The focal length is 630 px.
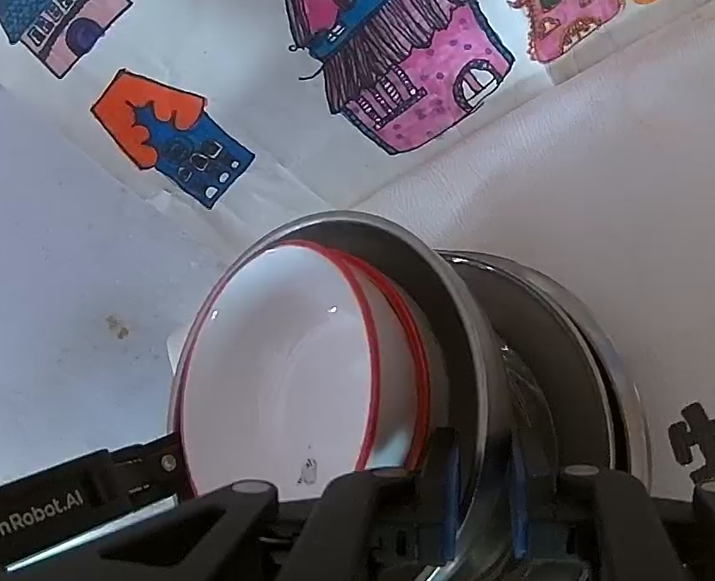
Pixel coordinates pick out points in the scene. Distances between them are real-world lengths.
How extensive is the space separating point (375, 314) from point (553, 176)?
14.6 cm

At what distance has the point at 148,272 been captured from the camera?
1.081ft

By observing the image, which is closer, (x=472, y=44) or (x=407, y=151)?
(x=472, y=44)

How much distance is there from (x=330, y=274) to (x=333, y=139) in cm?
14.5

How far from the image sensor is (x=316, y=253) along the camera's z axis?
0.161m

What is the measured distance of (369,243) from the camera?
0.163 m

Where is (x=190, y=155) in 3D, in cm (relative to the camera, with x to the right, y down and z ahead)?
(-7.7, -6.0, 27.9)

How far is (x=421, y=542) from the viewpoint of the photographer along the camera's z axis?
0.097 meters

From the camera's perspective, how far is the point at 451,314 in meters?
0.145

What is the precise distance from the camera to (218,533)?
0.256 ft

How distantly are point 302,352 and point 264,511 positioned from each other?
8.7 centimetres

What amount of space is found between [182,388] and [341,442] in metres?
0.059

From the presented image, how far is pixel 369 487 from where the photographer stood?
93 mm

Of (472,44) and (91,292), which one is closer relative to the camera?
(472,44)

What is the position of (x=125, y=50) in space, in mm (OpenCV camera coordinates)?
(-97, -94, 232)

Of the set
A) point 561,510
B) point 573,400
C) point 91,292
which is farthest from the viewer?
point 91,292

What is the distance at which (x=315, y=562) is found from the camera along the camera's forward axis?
7.0 centimetres

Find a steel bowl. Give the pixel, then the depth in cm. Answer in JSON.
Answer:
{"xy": [463, 345], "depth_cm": 14.1}
